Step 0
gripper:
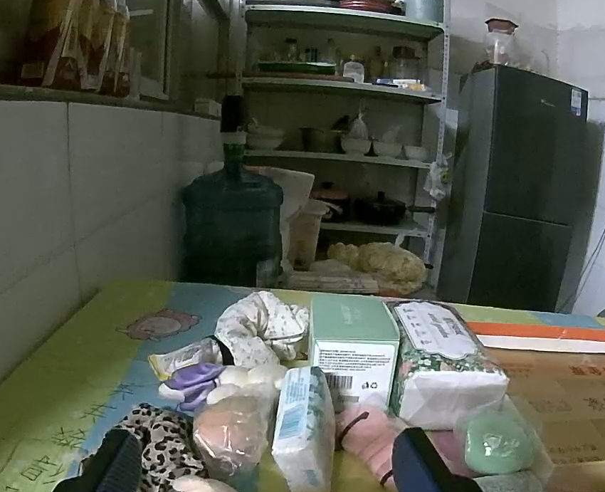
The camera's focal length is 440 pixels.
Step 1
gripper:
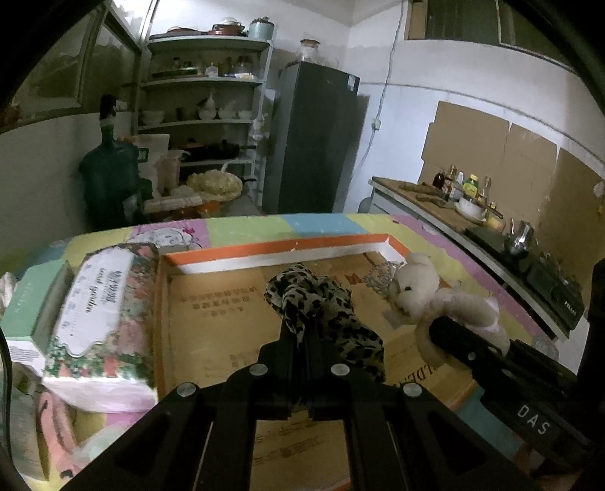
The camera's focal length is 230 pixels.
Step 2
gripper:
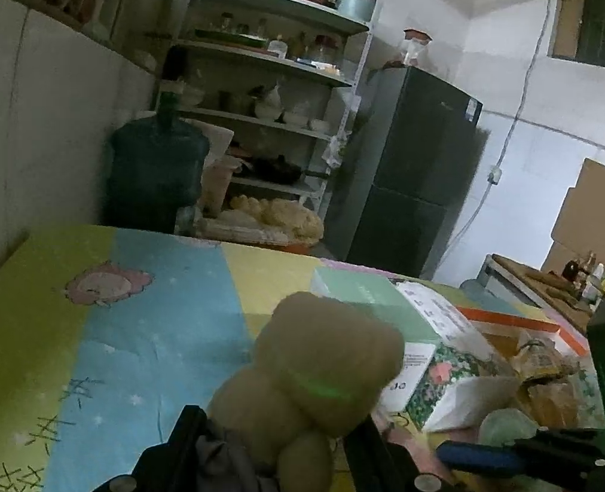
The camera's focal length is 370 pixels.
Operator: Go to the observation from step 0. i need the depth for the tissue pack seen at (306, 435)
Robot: ~0.221 metres
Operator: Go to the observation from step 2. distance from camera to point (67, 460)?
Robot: ~0.130 metres
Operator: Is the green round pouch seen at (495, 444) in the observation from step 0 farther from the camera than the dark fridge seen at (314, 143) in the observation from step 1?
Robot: no
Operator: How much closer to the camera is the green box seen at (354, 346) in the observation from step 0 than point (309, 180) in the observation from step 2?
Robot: 1.926 metres
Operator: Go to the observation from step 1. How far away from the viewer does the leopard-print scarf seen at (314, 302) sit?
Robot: ~0.108 metres
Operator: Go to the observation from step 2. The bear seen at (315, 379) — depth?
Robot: ~0.092 metres
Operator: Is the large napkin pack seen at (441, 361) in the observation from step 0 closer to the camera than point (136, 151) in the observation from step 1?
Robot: yes
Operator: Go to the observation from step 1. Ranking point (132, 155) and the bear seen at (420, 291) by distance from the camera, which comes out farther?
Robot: point (132, 155)
